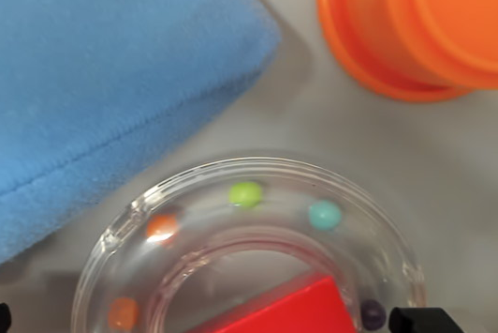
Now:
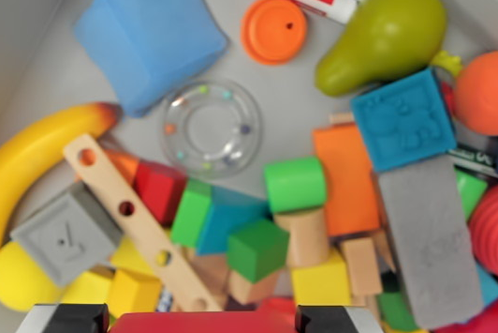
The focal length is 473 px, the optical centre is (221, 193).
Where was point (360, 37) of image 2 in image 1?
out of view
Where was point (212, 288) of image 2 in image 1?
out of view
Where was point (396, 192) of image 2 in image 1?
out of view
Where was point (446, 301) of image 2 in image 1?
out of view
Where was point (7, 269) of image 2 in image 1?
out of view
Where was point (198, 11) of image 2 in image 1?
out of view
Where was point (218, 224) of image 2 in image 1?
out of view
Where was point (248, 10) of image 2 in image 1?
out of view
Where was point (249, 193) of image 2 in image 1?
out of view
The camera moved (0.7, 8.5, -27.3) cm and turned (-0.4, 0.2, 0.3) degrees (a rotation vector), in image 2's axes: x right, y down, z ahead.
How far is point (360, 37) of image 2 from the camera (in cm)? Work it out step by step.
Match in image 1: out of view, so can't triangulate
Estimated depth ≈ 33.4 cm
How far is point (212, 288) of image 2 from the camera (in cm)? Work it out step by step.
Match in image 1: out of view, so can't triangulate
Estimated depth ≈ 41.3 cm
